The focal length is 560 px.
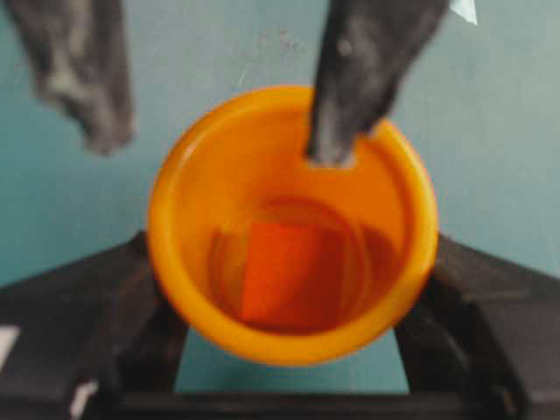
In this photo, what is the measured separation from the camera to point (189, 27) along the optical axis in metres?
0.256

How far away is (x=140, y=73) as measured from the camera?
0.809ft

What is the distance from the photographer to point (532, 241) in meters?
0.216

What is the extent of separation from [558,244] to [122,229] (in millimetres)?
171

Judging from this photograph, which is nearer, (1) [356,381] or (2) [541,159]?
(1) [356,381]

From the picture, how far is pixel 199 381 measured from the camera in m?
0.198

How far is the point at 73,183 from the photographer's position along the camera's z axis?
22.7 centimetres

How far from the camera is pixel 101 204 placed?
0.732ft

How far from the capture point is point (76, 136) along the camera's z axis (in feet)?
0.771

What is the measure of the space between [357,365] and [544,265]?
0.083 meters

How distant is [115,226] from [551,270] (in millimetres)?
170

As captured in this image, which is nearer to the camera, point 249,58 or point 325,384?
point 325,384

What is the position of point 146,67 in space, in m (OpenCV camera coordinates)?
(-0.055, -0.062, 0.248)

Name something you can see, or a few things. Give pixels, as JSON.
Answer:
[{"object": "orange block", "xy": [293, 271]}, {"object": "cup", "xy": [157, 227]}]

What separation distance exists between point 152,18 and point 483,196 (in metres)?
0.166

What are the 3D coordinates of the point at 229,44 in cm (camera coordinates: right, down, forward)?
(-1.8, -7.3, 25.2)

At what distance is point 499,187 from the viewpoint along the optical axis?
225 mm
